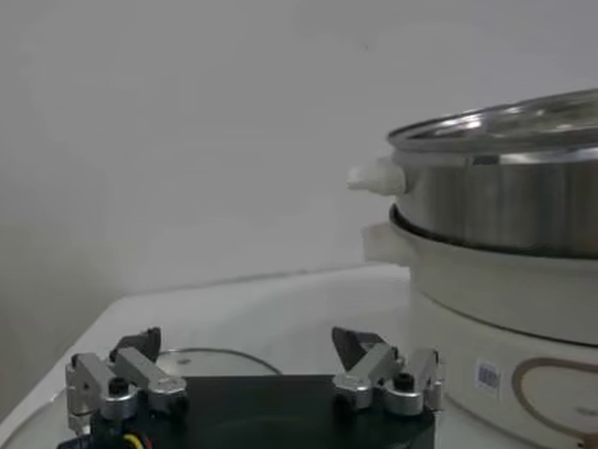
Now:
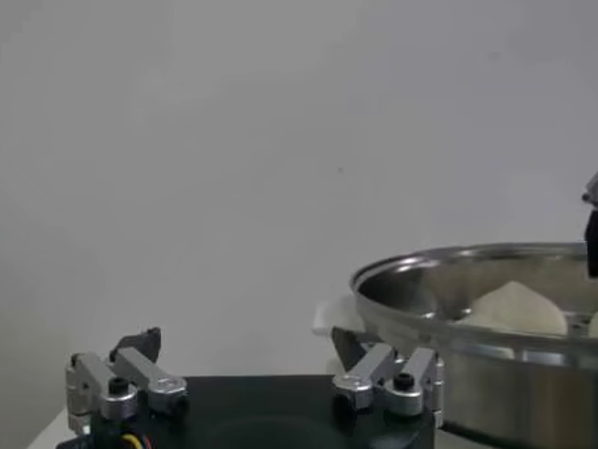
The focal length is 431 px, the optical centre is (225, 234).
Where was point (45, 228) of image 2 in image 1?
[65, 138]
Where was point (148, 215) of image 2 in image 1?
[168, 114]
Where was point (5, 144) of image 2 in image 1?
[15, 52]
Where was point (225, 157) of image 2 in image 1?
[245, 43]
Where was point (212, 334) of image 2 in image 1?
[242, 232]
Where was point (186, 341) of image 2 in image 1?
[217, 240]
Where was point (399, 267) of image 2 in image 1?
[439, 129]
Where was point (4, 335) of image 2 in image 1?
[39, 250]
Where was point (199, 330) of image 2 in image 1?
[229, 229]
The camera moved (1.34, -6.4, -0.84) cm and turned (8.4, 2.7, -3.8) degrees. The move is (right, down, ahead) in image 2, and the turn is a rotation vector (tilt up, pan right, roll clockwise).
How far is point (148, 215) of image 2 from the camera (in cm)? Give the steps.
Same point in image 1: (168, 114)
Lens distortion: small
Without the rotation = (168, 114) rotated by (-8.4, -2.7, 3.8) degrees = (155, 175)
Disparity in y = 175 − 215 = -40 px
Pixels from centre = 175 − 234 = -59 px
Depth = (focal length × move down − pixels from centre × move ahead) / disparity = (431 × (-6.4) − (-59) × (-0.84)) / (-40) = (-2758.4 − 49.56) / (-40) = -2807.96 / (-40) = 70.2 cm
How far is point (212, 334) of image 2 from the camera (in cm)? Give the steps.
Same point in image 1: (242, 232)
Lens distortion: small
Without the rotation = (242, 232) rotated by (-8.4, -2.7, 3.8) degrees = (220, 296)
Disparity in y = 296 − 334 = -38 px
Pixels from centre = 296 − 234 = 62 px
Depth = (focal length × move down − pixels from centre × move ahead) / disparity = (431 × (-6.4) − 62 × (-0.84)) / (-38) = (-2758.4 − (-52.08)) / (-38) = -2706.32 / (-38) = 71.2 cm
